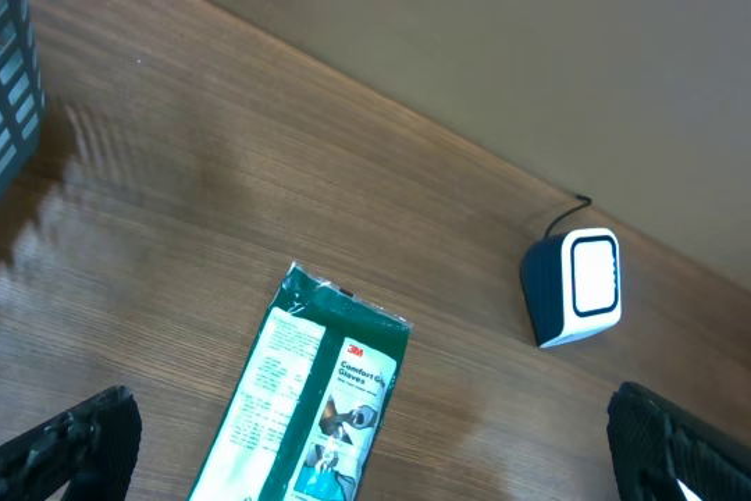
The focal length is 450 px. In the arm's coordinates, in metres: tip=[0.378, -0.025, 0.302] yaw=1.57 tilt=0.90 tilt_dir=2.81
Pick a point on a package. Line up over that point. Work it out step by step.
Package: pixel (301, 423)
Going straight down, the gripper lands at: (225, 422)
Offset right in the picture ≈ 0.062 m
Offset up in the picture ≈ 0.000 m
Picture right, in the arm's axes = (cos(yaw), sin(yaw)) = (cos(1.57), sin(1.57)) = (0.001, 1.000)
Picture up, in the arm's axes = (-sin(yaw), cos(yaw)) = (-1.000, 0.001)
Move = offset right × picture right + offset up × picture up = 0.062 × (0.001, 1.000) + 0.000 × (-1.000, 0.001) = (0.000, 0.062) m
Target = tip + move = (0.378, -0.025) + (0.000, 0.062) = (0.378, 0.037) m
Distance to move = √(0.000² + 0.062²) = 0.062 m
Lined up already (within 0.02 m)? 0.062 ≥ 0.02, so no
